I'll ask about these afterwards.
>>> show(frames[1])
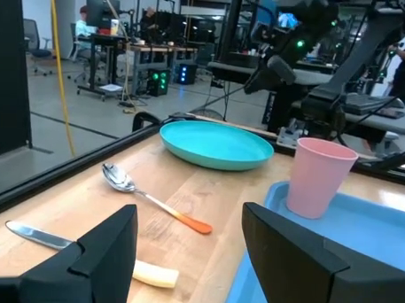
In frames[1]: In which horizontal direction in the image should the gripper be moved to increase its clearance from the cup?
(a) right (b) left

(b) left

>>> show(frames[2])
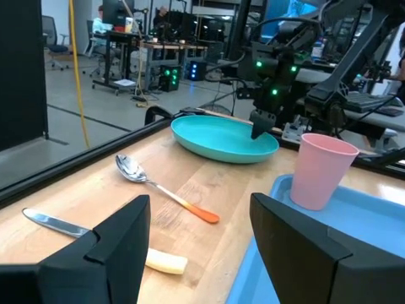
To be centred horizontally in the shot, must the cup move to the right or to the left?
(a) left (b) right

(a) left

